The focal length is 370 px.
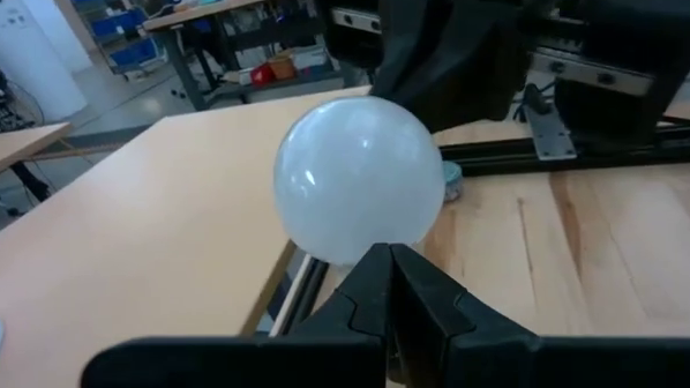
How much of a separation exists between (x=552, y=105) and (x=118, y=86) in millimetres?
5738

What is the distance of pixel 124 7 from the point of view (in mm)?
5093

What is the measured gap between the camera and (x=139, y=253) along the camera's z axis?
0.619m

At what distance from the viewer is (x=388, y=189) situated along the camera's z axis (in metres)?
0.128

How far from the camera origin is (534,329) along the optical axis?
0.349 metres

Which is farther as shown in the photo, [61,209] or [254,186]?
[61,209]

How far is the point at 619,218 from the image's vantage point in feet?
1.413

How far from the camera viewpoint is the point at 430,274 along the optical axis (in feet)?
0.268

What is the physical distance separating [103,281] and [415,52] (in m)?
0.609

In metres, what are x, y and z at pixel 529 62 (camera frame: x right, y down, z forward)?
(0.085, -0.060, 0.169)

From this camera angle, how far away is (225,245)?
577mm

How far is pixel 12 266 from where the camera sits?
686 millimetres

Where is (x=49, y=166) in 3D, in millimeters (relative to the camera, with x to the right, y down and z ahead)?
(-2617, -240, 3344)

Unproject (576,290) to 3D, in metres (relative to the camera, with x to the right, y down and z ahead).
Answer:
(0.235, 0.098, 0.370)

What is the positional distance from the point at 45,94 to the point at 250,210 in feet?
15.789

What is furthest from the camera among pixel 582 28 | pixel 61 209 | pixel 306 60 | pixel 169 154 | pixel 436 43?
pixel 306 60

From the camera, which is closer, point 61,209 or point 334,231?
point 334,231

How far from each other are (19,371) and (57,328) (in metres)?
0.060

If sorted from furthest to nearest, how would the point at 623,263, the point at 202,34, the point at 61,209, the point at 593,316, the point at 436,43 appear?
the point at 202,34 → the point at 61,209 → the point at 623,263 → the point at 593,316 → the point at 436,43

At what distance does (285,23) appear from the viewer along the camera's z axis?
2.737 meters

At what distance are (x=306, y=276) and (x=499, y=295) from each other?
0.741ft

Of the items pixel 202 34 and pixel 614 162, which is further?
pixel 202 34

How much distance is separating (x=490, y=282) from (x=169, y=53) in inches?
105.46
